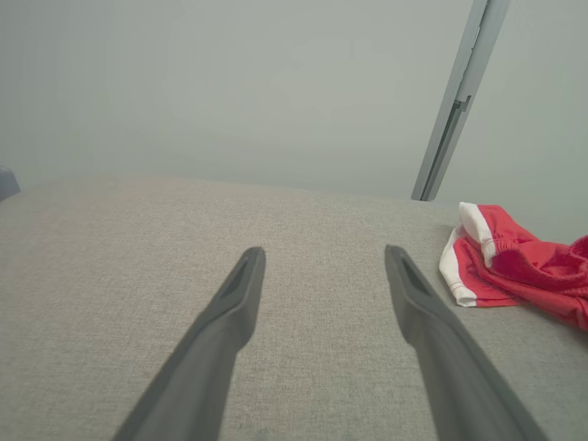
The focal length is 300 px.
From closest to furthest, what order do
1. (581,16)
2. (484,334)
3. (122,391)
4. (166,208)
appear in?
(122,391)
(484,334)
(166,208)
(581,16)

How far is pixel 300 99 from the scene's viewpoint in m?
0.643

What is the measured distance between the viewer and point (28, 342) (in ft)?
0.655

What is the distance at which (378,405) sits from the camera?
6.67 inches

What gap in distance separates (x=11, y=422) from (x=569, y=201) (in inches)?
43.24

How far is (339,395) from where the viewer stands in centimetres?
17.4

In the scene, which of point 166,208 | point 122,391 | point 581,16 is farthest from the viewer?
point 581,16

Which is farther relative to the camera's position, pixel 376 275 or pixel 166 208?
pixel 166 208

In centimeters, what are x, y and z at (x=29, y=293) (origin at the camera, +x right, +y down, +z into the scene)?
(-19.5, 5.4, 23.6)

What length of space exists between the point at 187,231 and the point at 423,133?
1.908 feet

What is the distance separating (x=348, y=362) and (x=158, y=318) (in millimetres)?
135

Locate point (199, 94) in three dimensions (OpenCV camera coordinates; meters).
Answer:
(-0.189, -0.256, 0.642)

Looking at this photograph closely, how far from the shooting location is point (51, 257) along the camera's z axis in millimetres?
274

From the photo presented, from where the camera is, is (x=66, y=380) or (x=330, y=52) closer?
(x=66, y=380)

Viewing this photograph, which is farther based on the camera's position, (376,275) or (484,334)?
(376,275)

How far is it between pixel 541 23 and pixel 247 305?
81.2 cm

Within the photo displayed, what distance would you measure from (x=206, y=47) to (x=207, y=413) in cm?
66.8

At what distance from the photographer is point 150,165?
719 millimetres

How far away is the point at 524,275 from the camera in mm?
233

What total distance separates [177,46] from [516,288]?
2.197 feet

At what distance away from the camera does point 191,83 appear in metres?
0.632

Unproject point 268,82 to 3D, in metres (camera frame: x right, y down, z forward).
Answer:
(-0.050, -0.279, 0.628)

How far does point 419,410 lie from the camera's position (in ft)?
0.549
